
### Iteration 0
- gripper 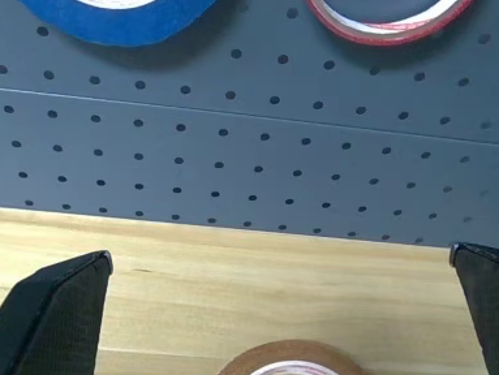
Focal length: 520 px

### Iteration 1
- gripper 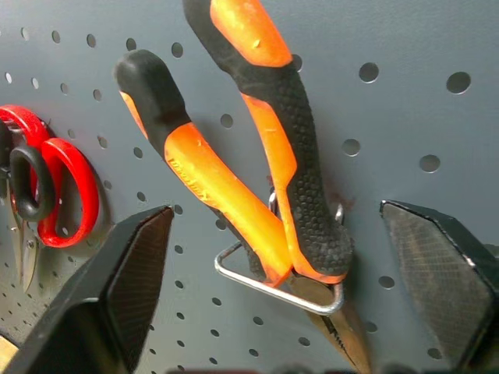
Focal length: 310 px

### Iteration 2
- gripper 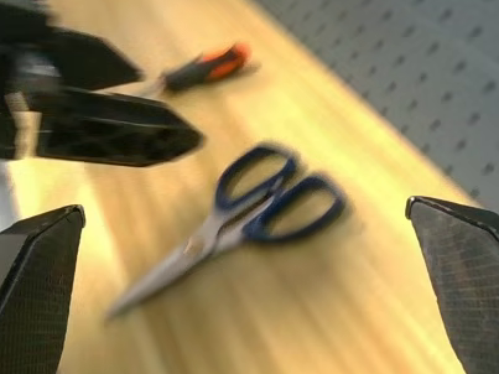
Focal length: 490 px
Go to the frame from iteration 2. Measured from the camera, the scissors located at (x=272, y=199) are 342 millimetres away.
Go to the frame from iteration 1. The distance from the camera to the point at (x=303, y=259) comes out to 95 millimetres.
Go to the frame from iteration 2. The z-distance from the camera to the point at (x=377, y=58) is 382 millimetres.
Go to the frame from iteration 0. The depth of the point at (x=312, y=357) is 279 millimetres.
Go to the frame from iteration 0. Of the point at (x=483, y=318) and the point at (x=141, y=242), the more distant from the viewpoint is the point at (x=141, y=242).
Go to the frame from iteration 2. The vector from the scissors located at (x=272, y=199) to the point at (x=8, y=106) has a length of 199 millimetres.
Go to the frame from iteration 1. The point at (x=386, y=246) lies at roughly 113 millimetres from the camera.
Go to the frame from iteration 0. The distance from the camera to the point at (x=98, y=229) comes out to 332 millimetres.
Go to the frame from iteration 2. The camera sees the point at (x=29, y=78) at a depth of 169 millimetres.
